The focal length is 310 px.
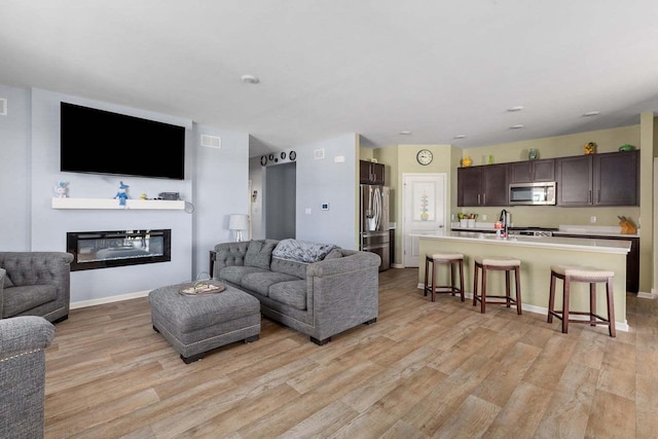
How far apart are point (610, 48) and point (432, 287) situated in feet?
9.82

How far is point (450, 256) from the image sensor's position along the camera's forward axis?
420cm

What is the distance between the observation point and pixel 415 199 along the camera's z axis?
6.70 metres

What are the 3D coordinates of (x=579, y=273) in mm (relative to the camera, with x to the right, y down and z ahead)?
(2520, 549, 3111)

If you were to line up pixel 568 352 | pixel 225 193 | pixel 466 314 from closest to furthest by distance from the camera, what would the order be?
1. pixel 568 352
2. pixel 466 314
3. pixel 225 193

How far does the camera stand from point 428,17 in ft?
7.54

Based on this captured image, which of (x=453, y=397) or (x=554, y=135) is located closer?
(x=453, y=397)

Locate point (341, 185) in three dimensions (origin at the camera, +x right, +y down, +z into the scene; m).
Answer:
(0.24, -0.63, 5.75)

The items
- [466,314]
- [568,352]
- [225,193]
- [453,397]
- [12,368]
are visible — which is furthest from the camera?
[225,193]

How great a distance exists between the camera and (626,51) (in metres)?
2.74

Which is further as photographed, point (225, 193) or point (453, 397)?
point (225, 193)

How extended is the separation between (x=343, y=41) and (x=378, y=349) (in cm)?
269

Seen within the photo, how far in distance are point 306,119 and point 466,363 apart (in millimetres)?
3832

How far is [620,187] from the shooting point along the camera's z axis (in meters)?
5.04

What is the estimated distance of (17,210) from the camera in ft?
12.1

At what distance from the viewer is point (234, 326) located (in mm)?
2754

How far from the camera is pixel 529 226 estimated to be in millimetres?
6219

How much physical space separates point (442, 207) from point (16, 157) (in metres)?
6.89

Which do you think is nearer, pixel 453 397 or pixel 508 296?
pixel 453 397

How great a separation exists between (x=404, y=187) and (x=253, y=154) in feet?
12.4

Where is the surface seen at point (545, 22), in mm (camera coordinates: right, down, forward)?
(1639, -1495, 2340)

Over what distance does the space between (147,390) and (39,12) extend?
2.84 meters

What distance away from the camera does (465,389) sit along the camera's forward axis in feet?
7.07
